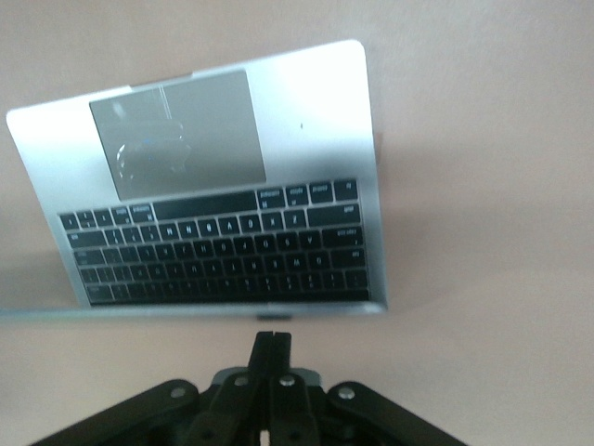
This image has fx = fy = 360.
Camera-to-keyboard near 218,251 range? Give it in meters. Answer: 0.31
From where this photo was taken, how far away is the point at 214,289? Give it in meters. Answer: 0.32
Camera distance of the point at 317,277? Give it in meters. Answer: 0.30
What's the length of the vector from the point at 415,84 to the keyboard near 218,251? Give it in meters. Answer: 0.20
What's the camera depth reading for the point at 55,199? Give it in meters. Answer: 0.32
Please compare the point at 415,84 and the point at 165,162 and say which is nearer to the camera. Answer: point at 415,84
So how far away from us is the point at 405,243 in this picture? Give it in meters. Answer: 0.29
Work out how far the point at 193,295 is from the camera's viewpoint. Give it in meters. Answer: 0.33
